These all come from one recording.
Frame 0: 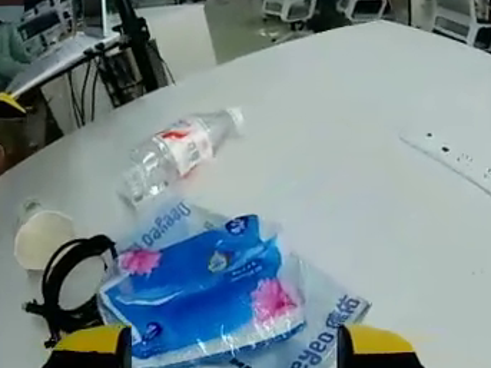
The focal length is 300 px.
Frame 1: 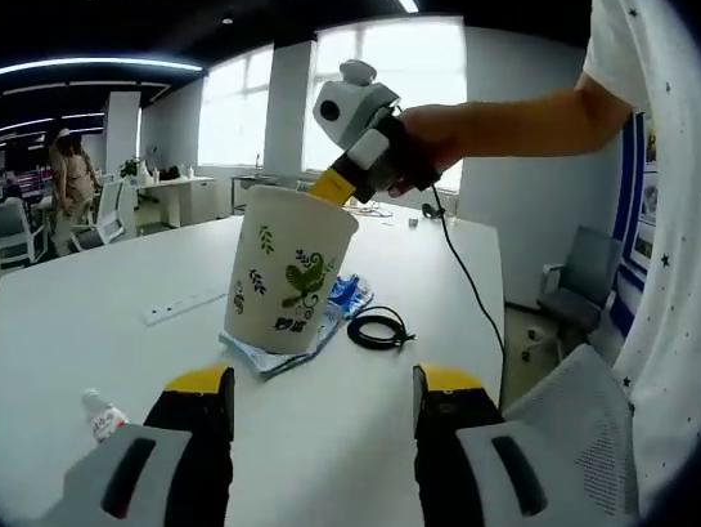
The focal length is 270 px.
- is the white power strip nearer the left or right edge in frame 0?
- right
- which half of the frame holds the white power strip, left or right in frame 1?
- left
